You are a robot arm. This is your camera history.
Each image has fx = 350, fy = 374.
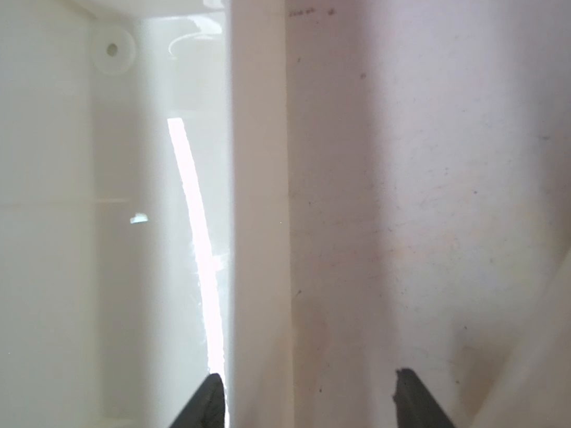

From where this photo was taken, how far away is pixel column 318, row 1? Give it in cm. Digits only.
12.6
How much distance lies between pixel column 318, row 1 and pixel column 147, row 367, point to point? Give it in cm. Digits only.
15.0
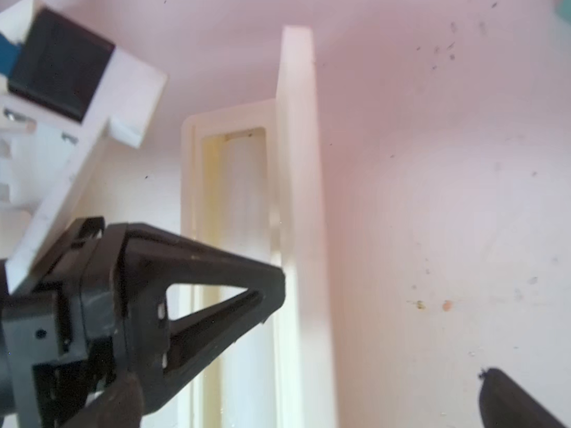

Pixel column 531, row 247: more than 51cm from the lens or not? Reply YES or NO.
NO
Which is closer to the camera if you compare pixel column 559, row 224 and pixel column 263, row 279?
pixel column 263, row 279
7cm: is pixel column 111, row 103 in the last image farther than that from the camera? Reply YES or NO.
YES
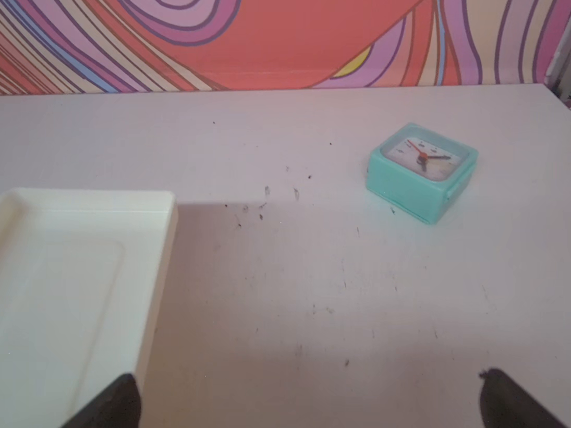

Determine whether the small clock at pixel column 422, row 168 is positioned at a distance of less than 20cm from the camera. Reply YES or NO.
NO
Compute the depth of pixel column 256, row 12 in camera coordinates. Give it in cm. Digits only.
38.1
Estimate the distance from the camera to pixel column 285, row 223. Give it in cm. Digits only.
25.5
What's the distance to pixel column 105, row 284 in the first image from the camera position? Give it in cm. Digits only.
14.9
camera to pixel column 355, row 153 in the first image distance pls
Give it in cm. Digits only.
12.9
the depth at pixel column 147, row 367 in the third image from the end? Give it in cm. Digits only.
15.1
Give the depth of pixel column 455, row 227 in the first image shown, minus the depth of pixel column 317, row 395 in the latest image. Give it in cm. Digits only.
-5.3
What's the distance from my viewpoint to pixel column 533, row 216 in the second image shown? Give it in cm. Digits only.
26.1
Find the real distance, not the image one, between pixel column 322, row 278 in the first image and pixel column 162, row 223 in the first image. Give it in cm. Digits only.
6.6
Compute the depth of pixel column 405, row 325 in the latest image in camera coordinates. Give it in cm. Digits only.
19.9
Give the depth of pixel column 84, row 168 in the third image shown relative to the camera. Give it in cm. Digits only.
30.8
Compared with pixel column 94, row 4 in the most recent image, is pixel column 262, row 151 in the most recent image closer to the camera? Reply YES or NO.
YES
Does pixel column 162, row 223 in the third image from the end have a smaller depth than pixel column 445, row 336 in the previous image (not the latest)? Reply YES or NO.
YES
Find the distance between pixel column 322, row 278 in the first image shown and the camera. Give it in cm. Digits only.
13.7
